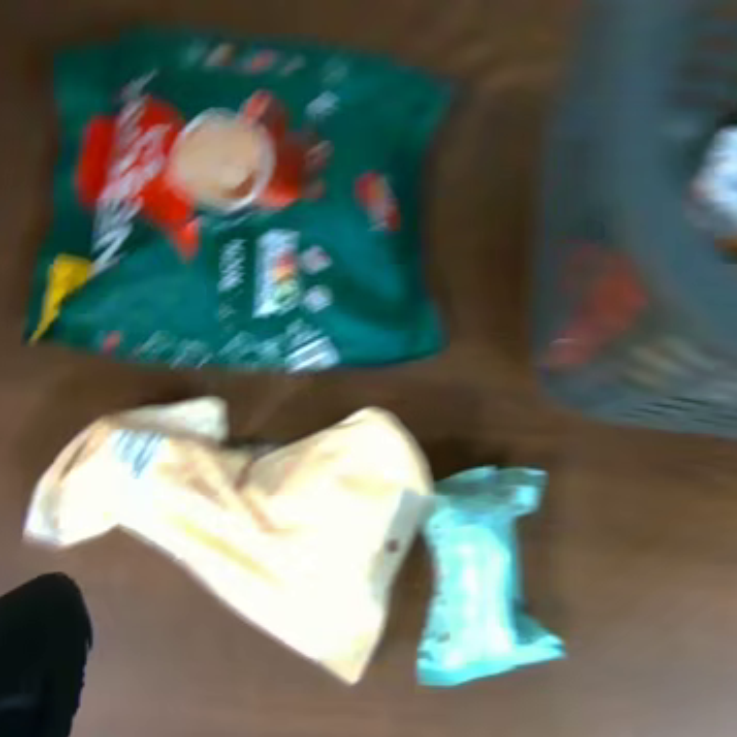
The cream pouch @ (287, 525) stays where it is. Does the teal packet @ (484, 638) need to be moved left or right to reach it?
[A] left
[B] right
A
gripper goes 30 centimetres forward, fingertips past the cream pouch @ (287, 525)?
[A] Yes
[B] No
A
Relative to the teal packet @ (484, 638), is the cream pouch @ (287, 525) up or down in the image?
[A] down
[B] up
B
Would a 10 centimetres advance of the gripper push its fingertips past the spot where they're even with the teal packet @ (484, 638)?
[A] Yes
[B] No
B
